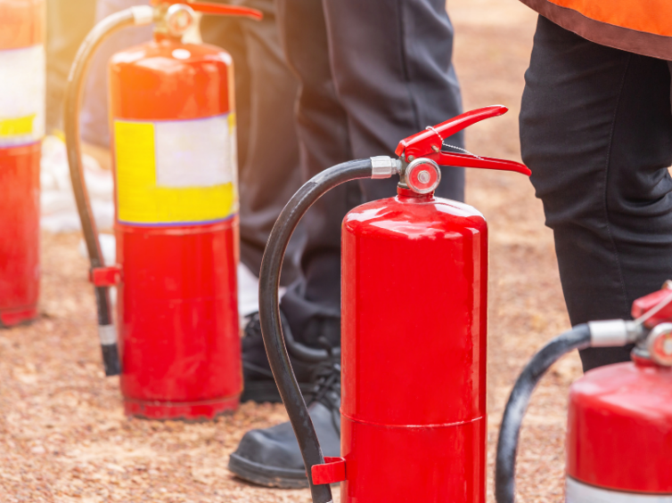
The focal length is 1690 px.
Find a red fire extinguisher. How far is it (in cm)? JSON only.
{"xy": [168, 207], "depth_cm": 209.1}
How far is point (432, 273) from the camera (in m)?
1.603
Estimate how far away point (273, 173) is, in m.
2.504
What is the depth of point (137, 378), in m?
2.152
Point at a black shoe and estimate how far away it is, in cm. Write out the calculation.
Pixel: (282, 442)
Endpoints: (250, 481), (340, 364)
Size in the image = √((340 − 250)² + (481 − 364)²) = 148 px
True size ≈ 17.4 cm
Depth = focal length × true size ÷ size in the image = 1690 × 17.4 ÷ 148 = 198.7 cm
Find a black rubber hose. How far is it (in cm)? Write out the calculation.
Pixel: (77, 172)
Endpoints: (91, 30), (107, 375)
Size in the image = √((107 − 91)² + (375 − 30)²) = 345 px
True size ≈ 44.4 cm
Depth = focal length × true size ÷ size in the image = 1690 × 44.4 ÷ 345 = 217.5 cm
